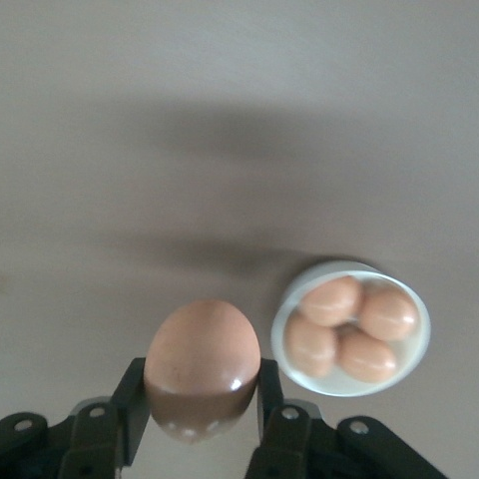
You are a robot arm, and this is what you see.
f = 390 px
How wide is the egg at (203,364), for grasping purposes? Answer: Something like 4.3 centimeters.
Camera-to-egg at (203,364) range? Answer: Roughly 13.5 centimeters from the viewpoint.
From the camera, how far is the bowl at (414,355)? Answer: Somewhere near 30.9 centimeters.
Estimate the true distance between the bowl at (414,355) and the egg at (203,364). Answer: It's about 23.9 centimeters.
